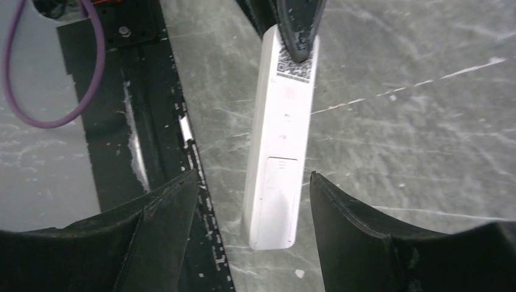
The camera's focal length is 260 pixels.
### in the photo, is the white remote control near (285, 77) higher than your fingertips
yes

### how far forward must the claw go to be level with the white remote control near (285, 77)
6.2 centimeters

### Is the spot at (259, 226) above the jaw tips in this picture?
no

